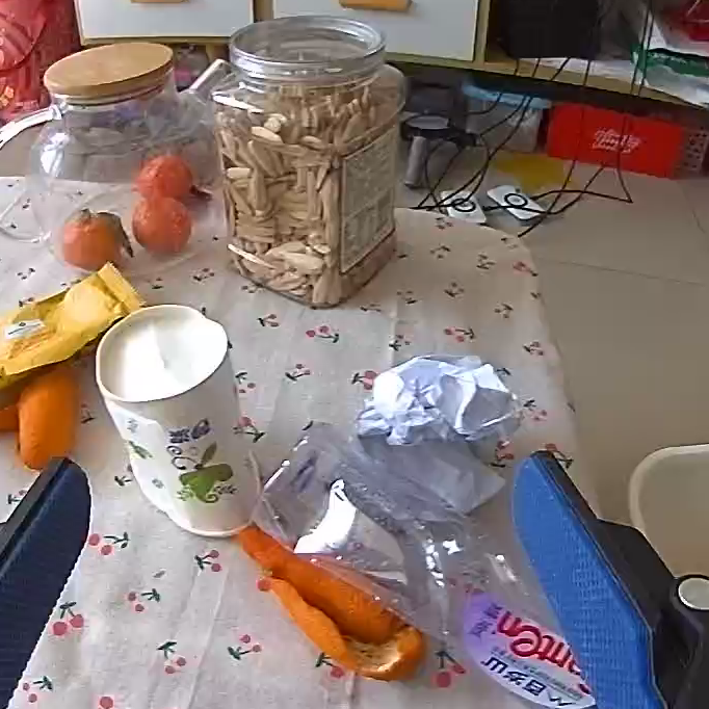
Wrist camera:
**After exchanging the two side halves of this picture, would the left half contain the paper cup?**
no

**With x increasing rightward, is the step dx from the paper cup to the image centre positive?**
yes

